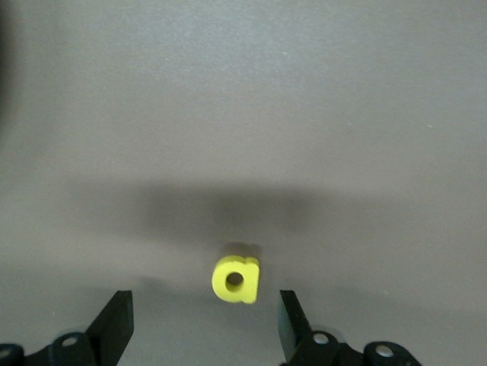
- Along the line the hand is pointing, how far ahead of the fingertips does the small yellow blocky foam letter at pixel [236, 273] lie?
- 14mm
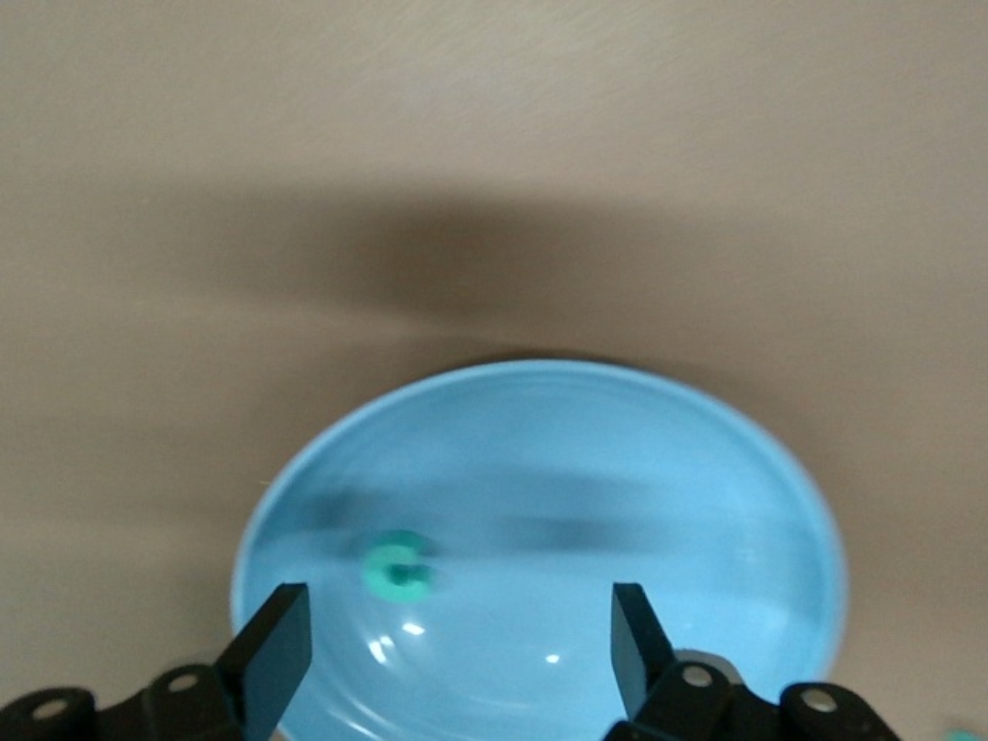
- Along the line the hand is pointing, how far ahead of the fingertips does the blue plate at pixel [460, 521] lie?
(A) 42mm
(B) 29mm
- A
